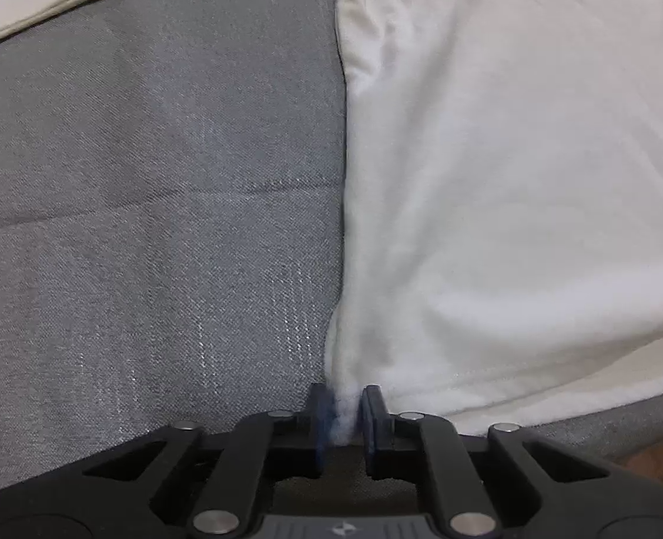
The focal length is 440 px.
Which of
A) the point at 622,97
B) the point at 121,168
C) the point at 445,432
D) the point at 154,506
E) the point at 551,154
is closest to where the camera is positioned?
the point at 154,506

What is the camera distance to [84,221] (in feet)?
0.608

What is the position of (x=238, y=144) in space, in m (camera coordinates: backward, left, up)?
(-0.207, 0.046, 0.061)

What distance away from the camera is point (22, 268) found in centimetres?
17.4

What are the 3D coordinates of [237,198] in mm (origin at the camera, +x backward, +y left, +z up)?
(-199, 43, 33)

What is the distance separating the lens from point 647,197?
233mm

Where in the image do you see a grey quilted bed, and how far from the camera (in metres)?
[94,226], 0.185 metres

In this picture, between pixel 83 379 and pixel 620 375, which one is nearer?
pixel 83 379

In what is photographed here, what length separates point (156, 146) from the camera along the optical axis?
0.201 metres

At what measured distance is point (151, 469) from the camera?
0.073 meters

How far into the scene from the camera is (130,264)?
0.183m

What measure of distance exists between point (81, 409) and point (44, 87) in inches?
7.19

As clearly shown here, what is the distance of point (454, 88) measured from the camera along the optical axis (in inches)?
8.97

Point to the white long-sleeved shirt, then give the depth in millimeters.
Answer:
(523, 178), 216 millimeters

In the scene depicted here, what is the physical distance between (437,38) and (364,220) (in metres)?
0.140

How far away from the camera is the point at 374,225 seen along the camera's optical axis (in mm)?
193

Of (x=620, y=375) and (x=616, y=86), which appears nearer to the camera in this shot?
(x=620, y=375)

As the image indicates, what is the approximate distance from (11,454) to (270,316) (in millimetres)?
142
